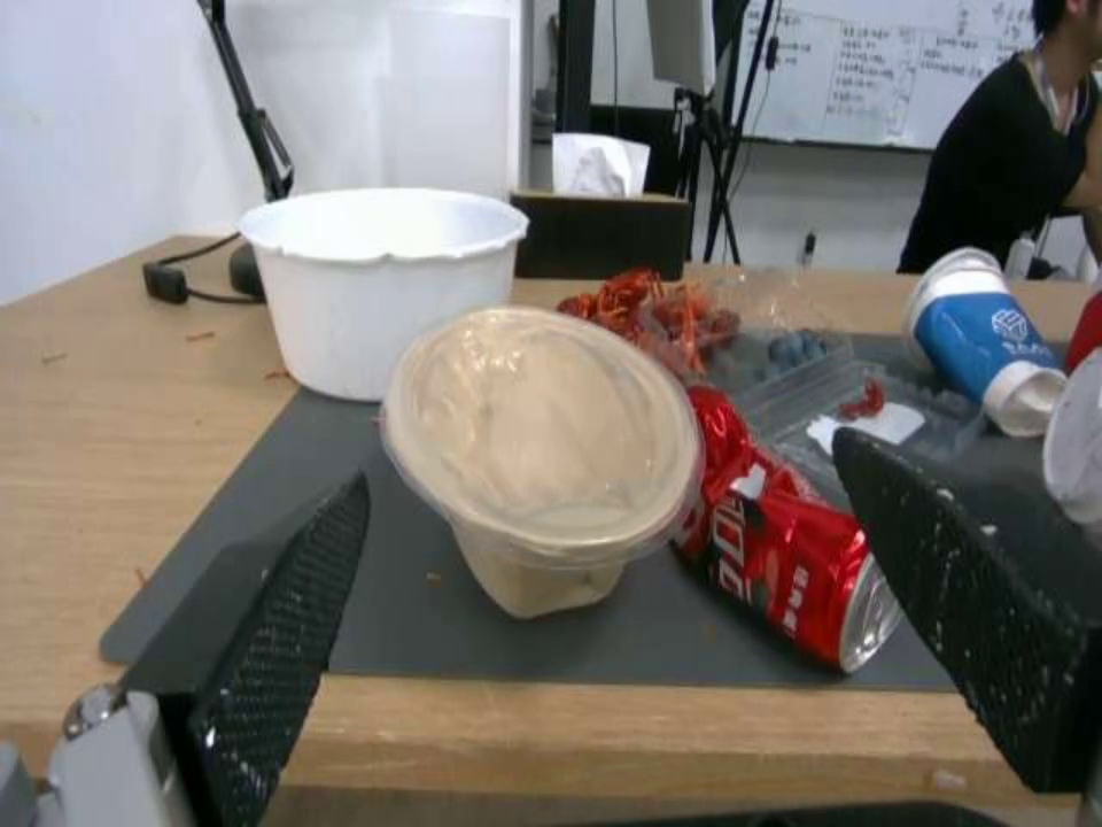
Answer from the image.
Tell me how far it is between the beige domed lid and the crushed red soda can. Measure in centimeters.
Answer: My estimate is 12.4 cm.
Is the upright blue-white paper cup more than 4 cm in width? True or false?
Answer: true
From this vantage point, how far off is the beige domed lid, in centimeters?
Answer: Roughly 28.9 cm.
nearer the camera? the upright blue-white paper cup or the white bowl
Answer: The white bowl.
